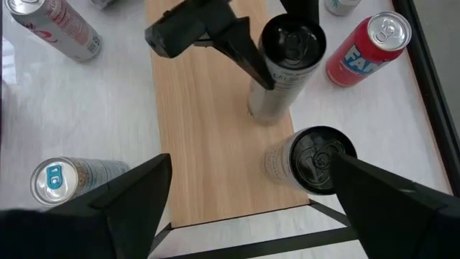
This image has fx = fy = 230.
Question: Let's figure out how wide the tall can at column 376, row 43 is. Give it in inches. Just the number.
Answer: 2.4

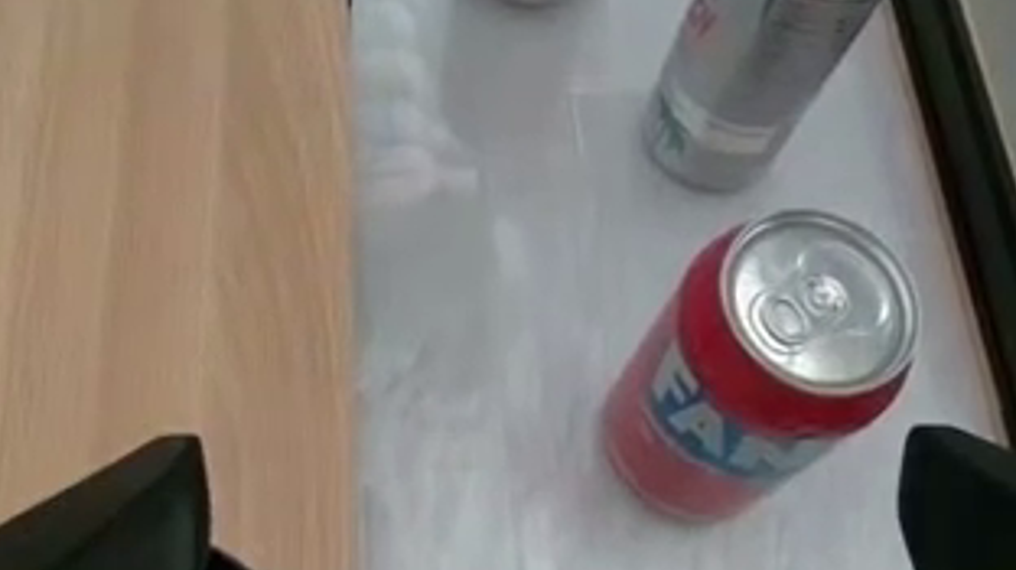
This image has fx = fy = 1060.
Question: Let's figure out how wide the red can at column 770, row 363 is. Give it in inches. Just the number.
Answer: 2.4

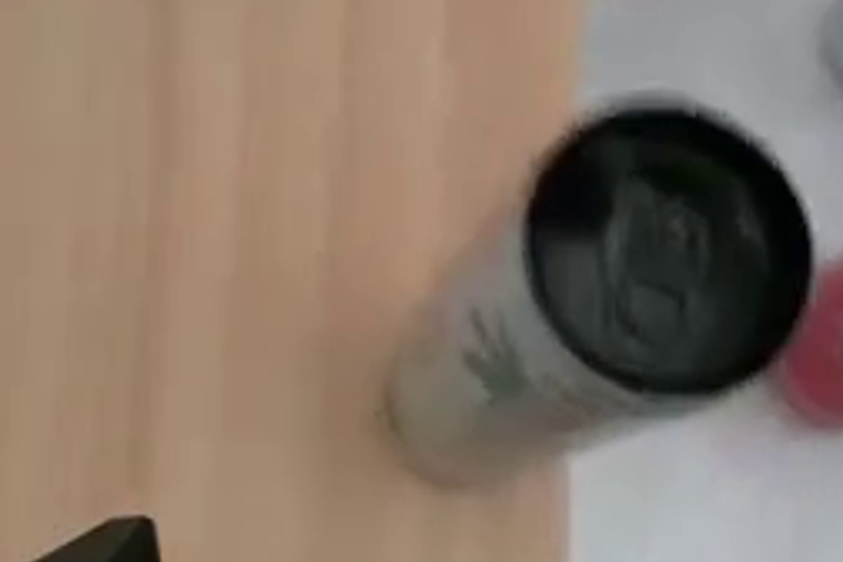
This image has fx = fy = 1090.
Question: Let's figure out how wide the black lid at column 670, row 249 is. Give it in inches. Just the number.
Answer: 2.0

